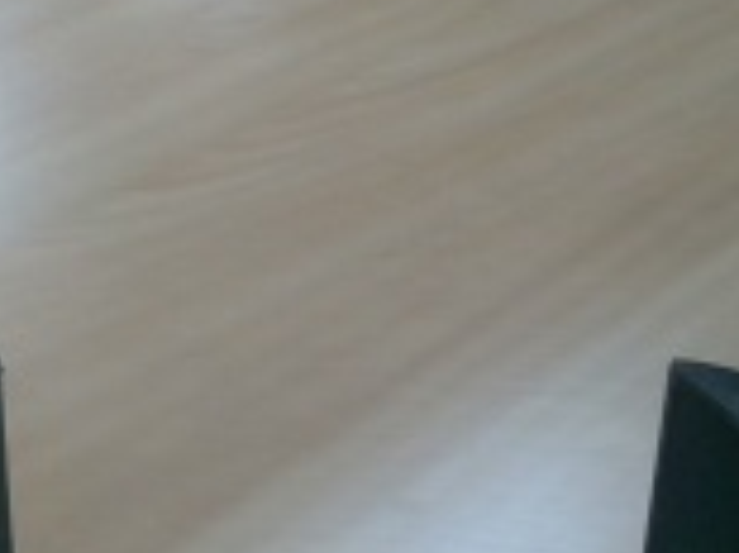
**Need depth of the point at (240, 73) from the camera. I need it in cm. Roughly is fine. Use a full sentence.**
The point at (240, 73) appears at a camera distance of 34 centimeters.

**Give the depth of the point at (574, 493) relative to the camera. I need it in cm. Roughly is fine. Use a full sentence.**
Relative to the camera, the point at (574, 493) sits at a depth of 23 centimeters.

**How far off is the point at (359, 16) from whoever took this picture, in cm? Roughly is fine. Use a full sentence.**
The distance between the lens and the point at (359, 16) is 37 centimeters.

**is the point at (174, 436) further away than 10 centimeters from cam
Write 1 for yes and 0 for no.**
1

